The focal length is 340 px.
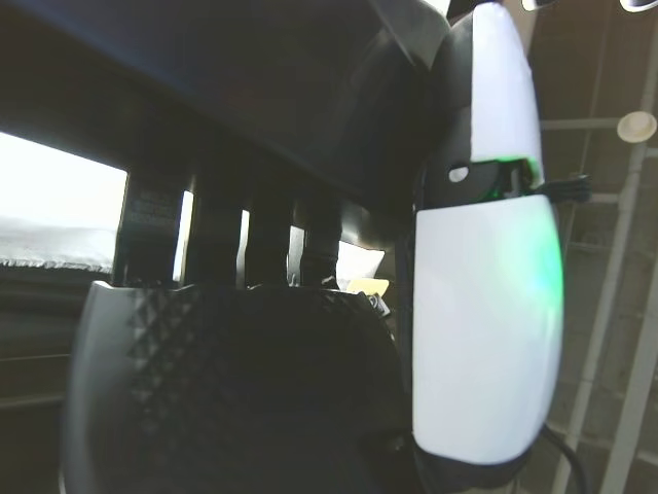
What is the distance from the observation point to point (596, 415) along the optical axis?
72.22 inches

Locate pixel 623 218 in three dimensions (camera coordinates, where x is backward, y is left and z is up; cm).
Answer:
(-172.2, -146.2, 27.2)

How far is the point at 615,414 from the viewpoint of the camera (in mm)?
1804

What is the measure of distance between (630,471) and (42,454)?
98.84 inches

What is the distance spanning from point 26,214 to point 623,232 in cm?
225.6

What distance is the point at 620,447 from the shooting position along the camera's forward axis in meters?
1.79

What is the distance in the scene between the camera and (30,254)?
0.32 metres

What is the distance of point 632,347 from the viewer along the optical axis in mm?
1774

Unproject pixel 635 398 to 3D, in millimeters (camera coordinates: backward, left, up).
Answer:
(-1769, -1582, -680)

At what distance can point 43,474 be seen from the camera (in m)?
0.42

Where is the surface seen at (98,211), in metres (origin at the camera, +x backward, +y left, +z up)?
(-0.347, 0.249, 0.062)

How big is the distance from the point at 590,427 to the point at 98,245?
238.3 centimetres

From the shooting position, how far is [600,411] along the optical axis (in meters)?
1.83

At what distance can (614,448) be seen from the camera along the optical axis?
1.80 metres

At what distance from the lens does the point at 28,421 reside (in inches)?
16.72

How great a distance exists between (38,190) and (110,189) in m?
0.06

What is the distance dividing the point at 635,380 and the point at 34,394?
242.6cm
